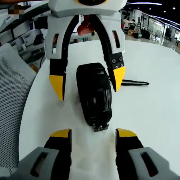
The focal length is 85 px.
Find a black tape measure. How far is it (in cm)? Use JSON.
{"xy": [93, 93], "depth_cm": 10.2}
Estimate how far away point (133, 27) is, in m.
3.029
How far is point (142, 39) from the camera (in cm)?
309.0
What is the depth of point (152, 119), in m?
0.137
